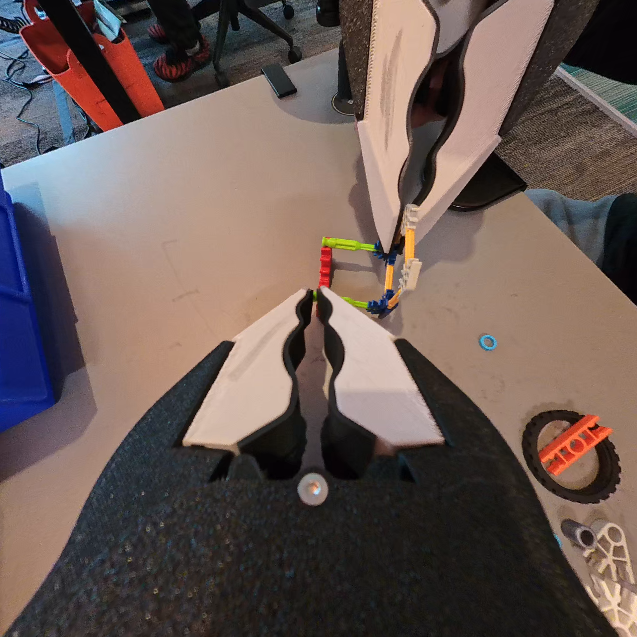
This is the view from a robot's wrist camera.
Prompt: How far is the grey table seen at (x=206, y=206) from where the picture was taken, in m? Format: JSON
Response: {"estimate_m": 0.211}

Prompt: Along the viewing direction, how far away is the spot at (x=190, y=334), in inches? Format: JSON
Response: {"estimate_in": 7.0}

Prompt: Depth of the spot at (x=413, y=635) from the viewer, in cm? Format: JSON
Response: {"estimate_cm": 3.6}

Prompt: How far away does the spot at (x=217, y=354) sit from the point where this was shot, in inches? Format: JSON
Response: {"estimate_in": 3.5}

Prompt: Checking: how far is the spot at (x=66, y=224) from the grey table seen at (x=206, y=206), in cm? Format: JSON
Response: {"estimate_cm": 10.9}

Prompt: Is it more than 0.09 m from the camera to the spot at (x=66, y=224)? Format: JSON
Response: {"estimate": true}

